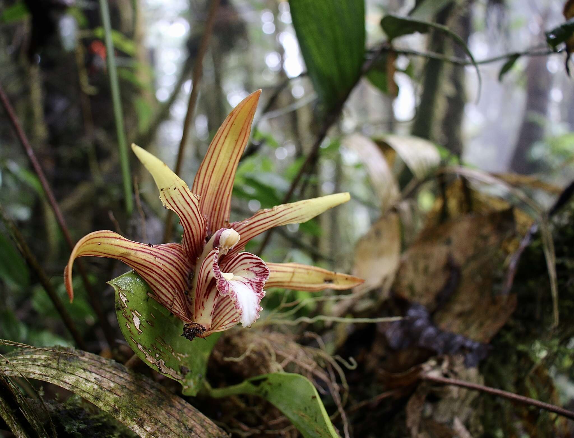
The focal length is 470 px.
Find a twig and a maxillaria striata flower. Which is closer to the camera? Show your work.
Twig: at (321, 137), depth ≈ 27.9 cm
Maxillaria striata flower: at (213, 240), depth ≈ 17.1 cm
Depths: 17.1 < 27.9
Closer to the camera: maxillaria striata flower
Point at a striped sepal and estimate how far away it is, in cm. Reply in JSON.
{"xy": [224, 163], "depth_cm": 17.9}
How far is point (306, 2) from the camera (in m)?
0.240
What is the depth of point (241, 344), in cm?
23.4
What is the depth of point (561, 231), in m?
0.266
